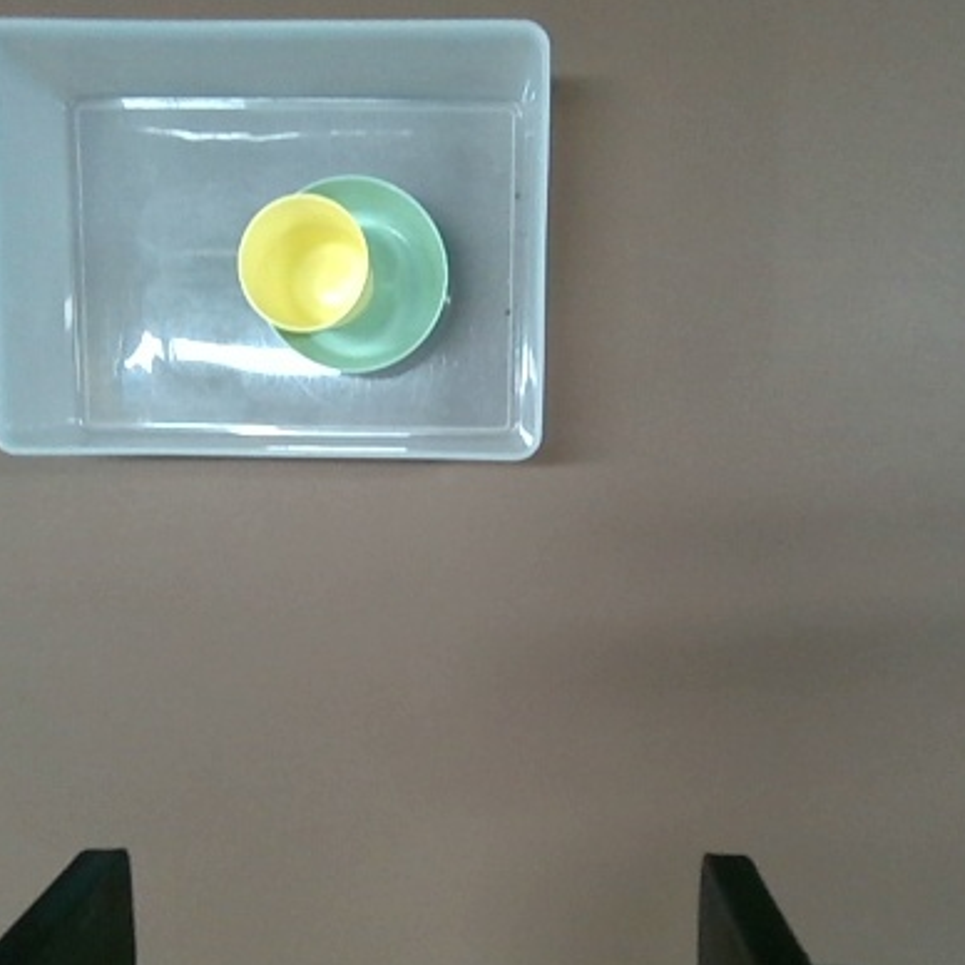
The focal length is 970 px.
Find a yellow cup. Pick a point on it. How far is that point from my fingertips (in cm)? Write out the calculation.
Where the fingertips would meet: pixel (417, 912), depth ≈ 16.4 cm
Yellow cup: pixel (302, 249), depth ≈ 54.9 cm
Ahead = object depth - fingertip depth = 54.9 - 16.4 = 38.5 cm
Right of the fingertips ≈ -9.0 cm
Down from the fingertips ≈ -23.2 cm
Distance = sqrt(ahead^2 + right^2 + down^2) = sqrt(38.5^2 + (-9.0)^2 + (-23.2)^2) = 45.8 cm
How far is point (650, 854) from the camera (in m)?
0.692
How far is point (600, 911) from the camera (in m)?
0.698
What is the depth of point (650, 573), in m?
0.664
